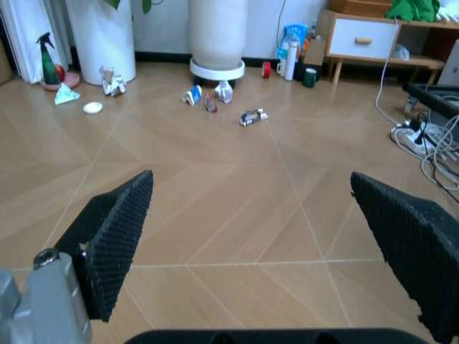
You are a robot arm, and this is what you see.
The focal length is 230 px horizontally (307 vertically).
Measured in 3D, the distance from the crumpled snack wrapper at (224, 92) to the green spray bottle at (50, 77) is 102.3cm.
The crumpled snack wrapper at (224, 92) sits 137.0cm from the camera.
